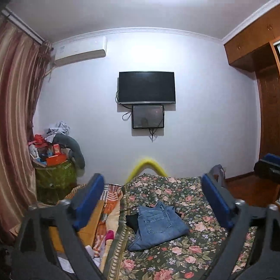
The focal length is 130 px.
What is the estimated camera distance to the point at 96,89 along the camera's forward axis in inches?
62.25

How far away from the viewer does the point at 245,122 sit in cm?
172.4

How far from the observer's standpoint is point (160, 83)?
1.535m

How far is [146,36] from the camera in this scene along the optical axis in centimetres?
150.6

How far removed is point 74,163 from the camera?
158.7cm

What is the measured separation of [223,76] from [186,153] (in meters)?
1.388

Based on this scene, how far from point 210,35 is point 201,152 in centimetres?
198.9

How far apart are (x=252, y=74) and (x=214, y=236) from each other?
2.774 meters

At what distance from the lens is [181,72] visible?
5.221 ft

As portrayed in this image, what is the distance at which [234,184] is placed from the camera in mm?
1704

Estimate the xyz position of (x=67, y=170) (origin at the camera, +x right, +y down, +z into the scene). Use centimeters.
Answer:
(-88.6, 36.9, 140.9)

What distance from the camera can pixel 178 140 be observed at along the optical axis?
1.700 meters

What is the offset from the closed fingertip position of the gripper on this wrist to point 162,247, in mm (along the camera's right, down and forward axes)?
(57, 366, 237)

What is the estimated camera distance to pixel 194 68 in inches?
62.56

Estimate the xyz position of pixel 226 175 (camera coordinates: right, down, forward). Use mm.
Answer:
(1414, 593, 1811)

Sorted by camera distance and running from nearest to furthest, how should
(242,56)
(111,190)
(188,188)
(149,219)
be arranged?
1. (149,219)
2. (188,188)
3. (111,190)
4. (242,56)

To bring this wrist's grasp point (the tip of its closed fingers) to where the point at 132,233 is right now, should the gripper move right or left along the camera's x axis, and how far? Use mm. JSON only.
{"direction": "left", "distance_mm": 61}

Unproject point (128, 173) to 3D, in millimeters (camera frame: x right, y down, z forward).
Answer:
(-160, 445, 1721)

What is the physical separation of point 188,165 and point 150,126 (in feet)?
2.552

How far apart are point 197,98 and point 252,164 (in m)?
1.711

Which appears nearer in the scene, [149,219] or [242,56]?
[149,219]

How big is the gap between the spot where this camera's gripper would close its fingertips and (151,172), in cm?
164.2

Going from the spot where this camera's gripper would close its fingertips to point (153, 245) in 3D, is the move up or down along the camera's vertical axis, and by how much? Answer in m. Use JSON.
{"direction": "down", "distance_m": 0.373}

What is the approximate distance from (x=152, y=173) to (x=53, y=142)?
4.415ft

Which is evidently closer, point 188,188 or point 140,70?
point 188,188

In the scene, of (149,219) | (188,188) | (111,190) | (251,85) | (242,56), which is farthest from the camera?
(251,85)

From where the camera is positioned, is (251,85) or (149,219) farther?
(251,85)
